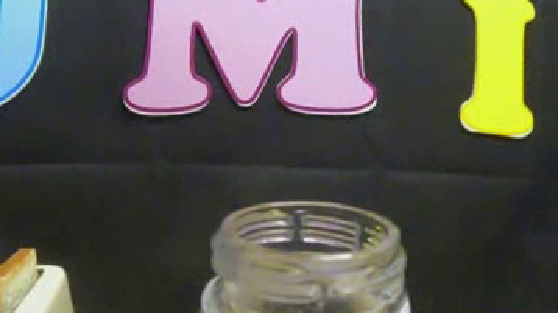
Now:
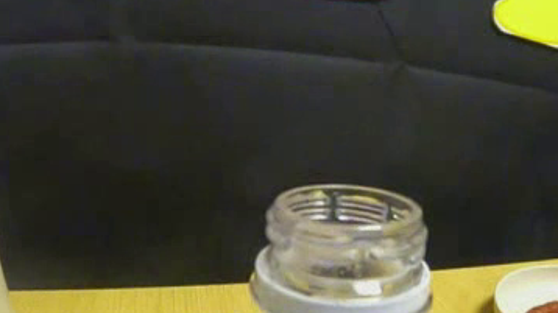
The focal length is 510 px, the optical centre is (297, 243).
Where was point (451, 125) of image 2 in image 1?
[427, 216]
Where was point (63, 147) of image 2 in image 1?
[112, 247]
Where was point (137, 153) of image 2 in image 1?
[172, 252]
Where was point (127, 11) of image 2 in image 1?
[158, 137]
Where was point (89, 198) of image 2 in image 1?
[134, 288]
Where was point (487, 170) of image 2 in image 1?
[461, 250]
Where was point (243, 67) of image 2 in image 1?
[254, 181]
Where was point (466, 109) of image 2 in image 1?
[440, 201]
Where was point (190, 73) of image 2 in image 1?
[212, 188]
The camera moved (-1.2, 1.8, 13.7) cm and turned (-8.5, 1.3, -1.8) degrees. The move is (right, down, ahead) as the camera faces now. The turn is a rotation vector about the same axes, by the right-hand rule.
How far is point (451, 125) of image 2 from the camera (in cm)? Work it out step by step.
Match in image 1: (427, 216)
Lens distortion: too large to triangulate
Depth ≈ 61.5 cm
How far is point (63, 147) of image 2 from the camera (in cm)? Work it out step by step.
Match in image 1: (112, 247)
Lens distortion: too large to triangulate
Depth ≈ 46.3 cm
